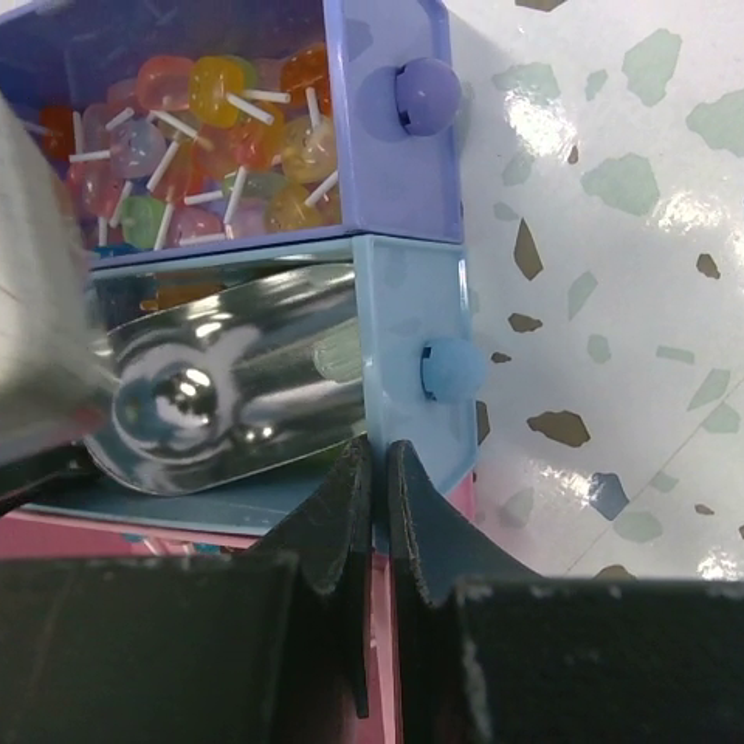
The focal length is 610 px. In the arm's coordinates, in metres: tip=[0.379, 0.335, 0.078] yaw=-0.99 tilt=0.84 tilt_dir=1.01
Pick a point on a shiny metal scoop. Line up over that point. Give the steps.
Shiny metal scoop: at (241, 380)
Where the gripper would land: (463, 410)
Error right in the image ≈ -0.053 m
Error up in the image ≈ 0.013 m
Image right, in the arm's axes = (cos(yaw), sin(yaw)) = (cos(-0.99), sin(-0.99)) = (0.549, -0.836)
Image up, in the arm's axes = (-sin(yaw), cos(yaw)) = (0.836, 0.549)
Move = error right × image right + error up × image up = -0.053 × (0.549, -0.836) + 0.013 × (0.836, 0.549) = (-0.018, 0.051) m
New position = tip + move = (0.379, 0.335) + (-0.018, 0.051) = (0.361, 0.386) m
Length of the move = √((-0.018)² + 0.051²) = 0.054 m
Lined up already (within 0.02 m)? 0.054 ≥ 0.02, so no
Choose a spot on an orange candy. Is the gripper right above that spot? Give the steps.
Orange candy: at (306, 70)
Where the gripper would land: (463, 410)
Error right in the image ≈ -0.044 m
Error up in the image ≈ 0.108 m
Image right, in the arm's axes = (cos(yaw), sin(yaw)) = (cos(-0.99), sin(-0.99)) = (0.549, -0.836)
Image up, in the arm's axes = (-sin(yaw), cos(yaw)) = (0.836, 0.549)
Move = error right × image right + error up × image up = -0.044 × (0.549, -0.836) + 0.108 × (0.836, 0.549) = (0.066, 0.096) m
New position = tip + move = (0.379, 0.335) + (0.066, 0.096) = (0.445, 0.431) m
Length of the move = √(0.066² + 0.096²) = 0.116 m
Lined up (within 0.02 m)? 0.116 ≥ 0.02, so no
